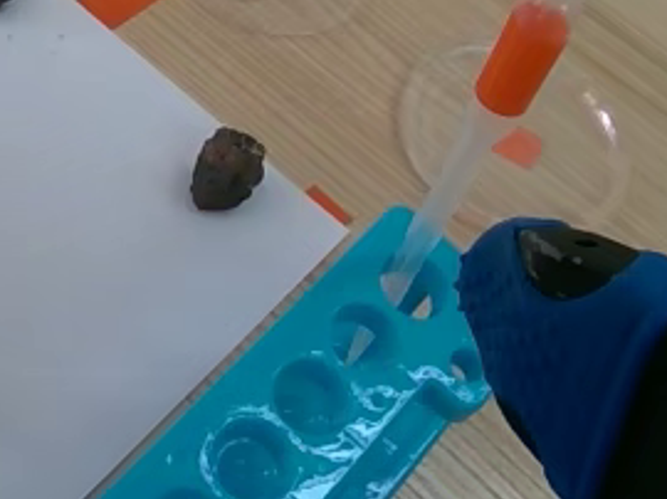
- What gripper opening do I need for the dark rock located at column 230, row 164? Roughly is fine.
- 21 millimetres or so.
